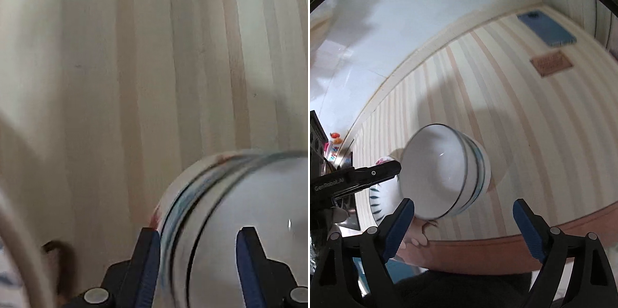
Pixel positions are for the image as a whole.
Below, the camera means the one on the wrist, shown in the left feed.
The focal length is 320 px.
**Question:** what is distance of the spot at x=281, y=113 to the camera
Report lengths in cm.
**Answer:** ~23.6 cm

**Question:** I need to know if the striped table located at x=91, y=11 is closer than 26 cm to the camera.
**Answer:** yes

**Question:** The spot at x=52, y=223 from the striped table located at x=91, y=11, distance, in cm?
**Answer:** ~13.9 cm

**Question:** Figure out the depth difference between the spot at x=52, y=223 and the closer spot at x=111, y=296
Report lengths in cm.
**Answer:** ~11.2 cm

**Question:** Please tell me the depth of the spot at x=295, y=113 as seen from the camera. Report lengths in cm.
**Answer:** ~24.0 cm

